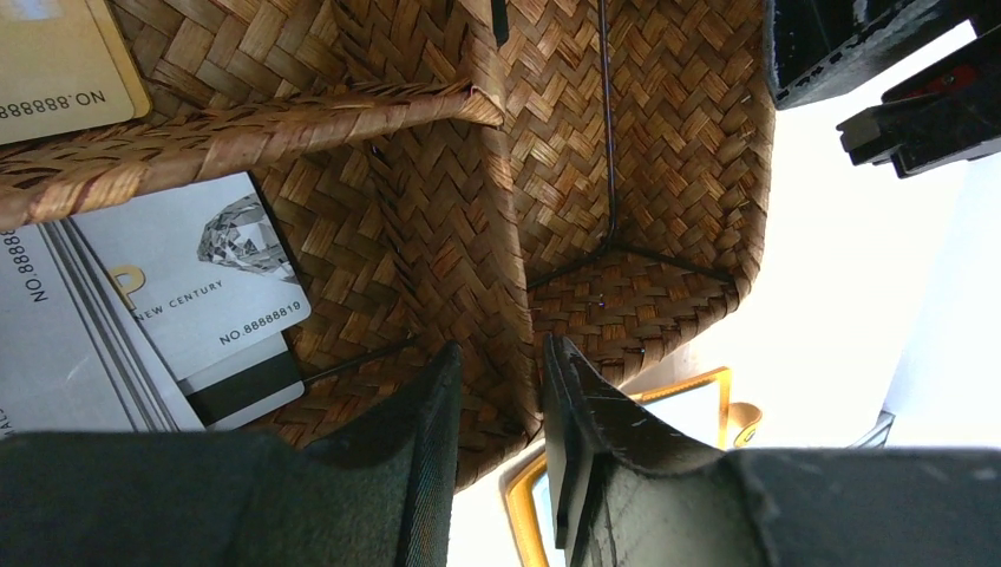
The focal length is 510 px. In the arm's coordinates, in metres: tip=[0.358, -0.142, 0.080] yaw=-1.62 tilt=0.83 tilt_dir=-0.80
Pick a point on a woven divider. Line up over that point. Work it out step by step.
Woven divider: pixel (472, 272)
Going straight down, the gripper lands at: (508, 349)
Offset right in the picture ~ -0.008 m
Offset up in the picture ~ 0.024 m
Picture right, in the arm's axes = (cos(yaw), sin(yaw)) = (cos(-1.62), sin(-1.62)) = (-0.049, -0.999)
Picture up, in the arm's axes = (-sin(yaw), cos(yaw)) = (0.999, -0.049)
Move = offset right * picture right + offset up * picture up = -0.008 * (-0.049, -0.999) + 0.024 * (0.999, -0.049) = (0.024, 0.007) m
New position = tip + move = (0.358, -0.142) + (0.024, 0.007) = (0.382, -0.135) m
Distance to move = sqrt(0.024**2 + 0.007**2) = 0.025 m
Lined up before the move (within 0.02 m)? 0.025 >= 0.02, so no
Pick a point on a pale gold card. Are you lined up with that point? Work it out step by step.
Pale gold card: pixel (52, 65)
Going straight down, the gripper lands at: (508, 349)
Offset right in the picture ~ -0.091 m
Offset up in the picture ~ 0.076 m
Picture right, in the arm's axes = (cos(yaw), sin(yaw)) = (cos(-1.62), sin(-1.62)) = (-0.049, -0.999)
Picture up, in the arm's axes = (-sin(yaw), cos(yaw)) = (0.999, -0.049)
Move = offset right * picture right + offset up * picture up = -0.091 * (-0.049, -0.999) + 0.076 * (0.999, -0.049) = (0.080, 0.087) m
New position = tip + move = (0.358, -0.142) + (0.080, 0.087) = (0.438, -0.055) m
Distance to move = sqrt(0.080**2 + 0.087**2) = 0.118 m
Lined up (within 0.02 m)? 0.118 >= 0.02, so no
